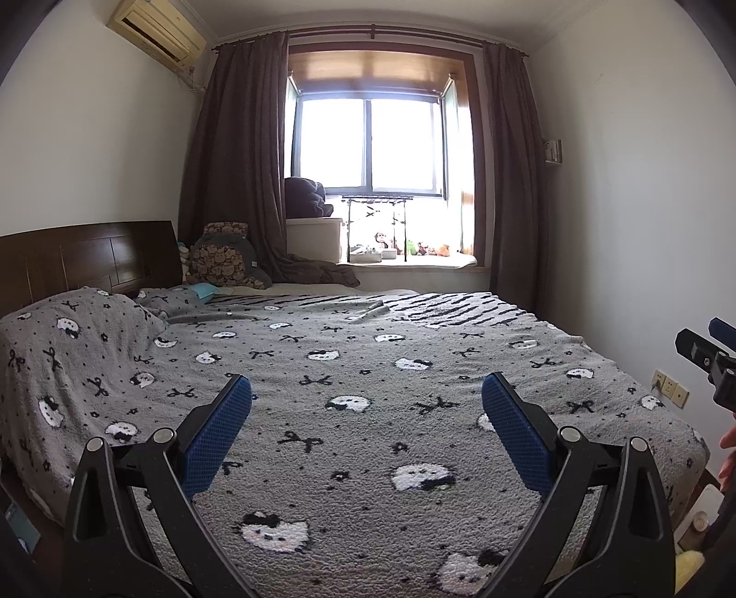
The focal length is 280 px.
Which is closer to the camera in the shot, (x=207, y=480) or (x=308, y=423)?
(x=207, y=480)

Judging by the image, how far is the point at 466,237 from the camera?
6.862ft

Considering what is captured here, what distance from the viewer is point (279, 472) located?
37.9cm

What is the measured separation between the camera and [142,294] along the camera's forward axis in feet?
3.413

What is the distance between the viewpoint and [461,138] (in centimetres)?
197.4

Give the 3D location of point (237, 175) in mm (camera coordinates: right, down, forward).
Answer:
(-876, -800, 1617)

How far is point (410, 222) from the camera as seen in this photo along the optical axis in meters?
2.542

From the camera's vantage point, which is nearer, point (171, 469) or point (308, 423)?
point (171, 469)

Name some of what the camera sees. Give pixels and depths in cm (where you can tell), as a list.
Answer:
- window sill (414,261)
- patterned plush cushion (221,261): 159.9 cm
- bed (368,437): 47.5 cm
- covered pillow (69,341)

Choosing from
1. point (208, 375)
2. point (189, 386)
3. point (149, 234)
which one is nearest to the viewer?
point (189, 386)

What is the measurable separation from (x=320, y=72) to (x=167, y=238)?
1998 mm

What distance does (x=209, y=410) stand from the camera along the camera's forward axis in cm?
7.5

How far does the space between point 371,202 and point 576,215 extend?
159.6 centimetres

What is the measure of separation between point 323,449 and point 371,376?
27.3 cm

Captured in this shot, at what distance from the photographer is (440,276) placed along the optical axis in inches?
74.24

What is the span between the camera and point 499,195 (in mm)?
1700

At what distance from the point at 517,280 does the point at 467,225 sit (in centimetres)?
58.5

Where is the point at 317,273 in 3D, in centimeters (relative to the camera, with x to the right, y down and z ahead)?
(-33.0, -14.7, 178.2)
